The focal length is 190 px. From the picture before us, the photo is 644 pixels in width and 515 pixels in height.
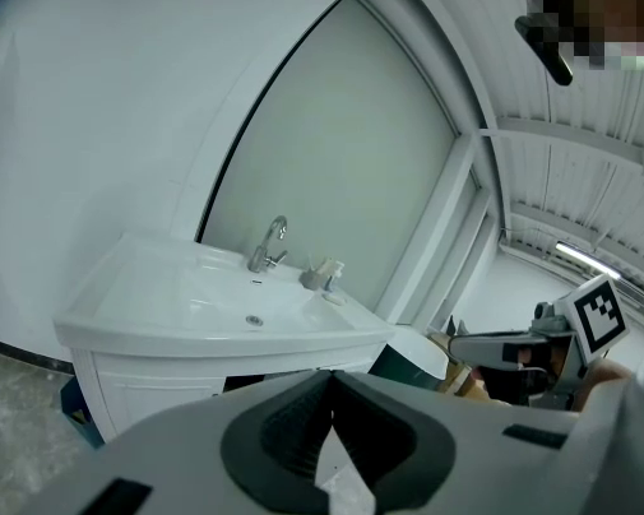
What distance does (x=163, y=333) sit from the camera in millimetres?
262

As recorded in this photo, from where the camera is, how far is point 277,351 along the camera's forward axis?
41.6cm

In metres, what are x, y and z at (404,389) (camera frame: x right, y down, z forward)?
(0.039, 0.062, 0.074)

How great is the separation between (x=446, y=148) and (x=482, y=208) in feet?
3.718

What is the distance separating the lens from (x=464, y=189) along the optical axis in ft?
6.446

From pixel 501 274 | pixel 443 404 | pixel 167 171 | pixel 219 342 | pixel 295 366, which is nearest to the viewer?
pixel 443 404

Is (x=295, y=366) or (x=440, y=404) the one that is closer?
(x=440, y=404)

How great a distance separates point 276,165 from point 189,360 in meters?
0.872

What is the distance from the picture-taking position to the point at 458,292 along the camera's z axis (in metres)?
2.687

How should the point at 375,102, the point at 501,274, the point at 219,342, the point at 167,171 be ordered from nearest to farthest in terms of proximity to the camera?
the point at 219,342, the point at 167,171, the point at 375,102, the point at 501,274

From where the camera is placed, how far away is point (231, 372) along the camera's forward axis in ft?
1.287

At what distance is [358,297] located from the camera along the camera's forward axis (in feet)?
5.173

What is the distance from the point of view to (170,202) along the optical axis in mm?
590

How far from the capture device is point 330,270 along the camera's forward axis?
0.997 m

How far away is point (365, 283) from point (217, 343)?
136.1cm

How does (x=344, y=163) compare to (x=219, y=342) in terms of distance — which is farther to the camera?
(x=344, y=163)

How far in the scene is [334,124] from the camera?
3.162ft

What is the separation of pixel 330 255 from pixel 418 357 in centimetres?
103.0

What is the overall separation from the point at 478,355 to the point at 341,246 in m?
1.144

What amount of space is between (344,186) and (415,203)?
2.598 ft

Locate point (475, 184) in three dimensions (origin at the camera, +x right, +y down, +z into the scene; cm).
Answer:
(200.9, -102.8, 209.6)

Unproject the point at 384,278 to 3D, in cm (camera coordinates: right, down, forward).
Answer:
(56.8, 18.6, 168.6)

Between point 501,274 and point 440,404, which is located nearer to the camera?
point 440,404
